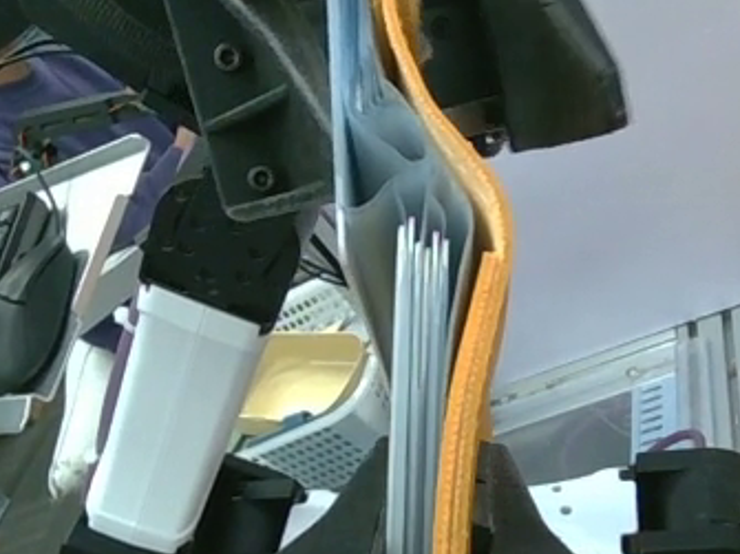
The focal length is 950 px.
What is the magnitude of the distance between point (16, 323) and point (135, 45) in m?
0.286

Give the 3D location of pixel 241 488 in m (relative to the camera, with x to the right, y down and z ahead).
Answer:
(-0.069, 0.118, 0.532)

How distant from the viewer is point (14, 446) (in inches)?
157.60

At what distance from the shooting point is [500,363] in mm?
849

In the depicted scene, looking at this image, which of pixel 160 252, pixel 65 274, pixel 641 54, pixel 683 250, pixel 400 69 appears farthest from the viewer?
pixel 683 250

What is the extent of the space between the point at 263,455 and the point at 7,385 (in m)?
0.310

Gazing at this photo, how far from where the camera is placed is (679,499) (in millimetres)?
458

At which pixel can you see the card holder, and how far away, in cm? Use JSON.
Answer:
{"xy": [480, 307], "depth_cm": 10.4}

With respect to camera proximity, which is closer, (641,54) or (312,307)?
(641,54)

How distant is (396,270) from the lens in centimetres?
11.6

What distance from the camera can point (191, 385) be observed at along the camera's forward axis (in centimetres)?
42.7

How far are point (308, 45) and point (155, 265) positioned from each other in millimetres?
202

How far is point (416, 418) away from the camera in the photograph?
4.06 inches

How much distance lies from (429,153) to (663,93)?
589 mm

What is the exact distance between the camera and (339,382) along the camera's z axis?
2.861 feet

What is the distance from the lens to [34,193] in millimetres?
691

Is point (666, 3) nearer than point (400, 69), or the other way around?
point (400, 69)

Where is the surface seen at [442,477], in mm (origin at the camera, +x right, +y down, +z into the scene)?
(8, 21, 97)
